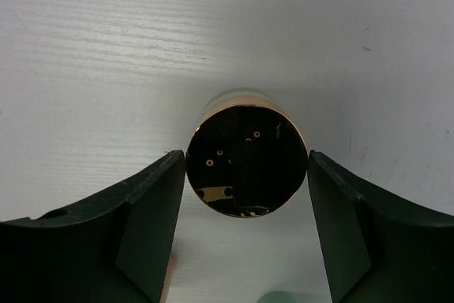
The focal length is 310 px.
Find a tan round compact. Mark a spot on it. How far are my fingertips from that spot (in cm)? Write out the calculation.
Where the fingertips would meet: at (244, 156), depth ≈ 14.9 cm
Tan round compact: at (247, 161), depth ≈ 13.8 cm
Ahead = object depth - fingertip depth = 13.8 - 14.9 = -1.1 cm
Right of the fingertips ≈ 0.1 cm
Down from the fingertips ≈ 0.1 cm
Distance = √(ahead² + right² + down²) = √((-1.1)² + 0.1² + 0.1²) = 1.1 cm
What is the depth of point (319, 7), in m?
0.169
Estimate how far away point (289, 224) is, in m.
0.199
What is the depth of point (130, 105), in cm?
17.5
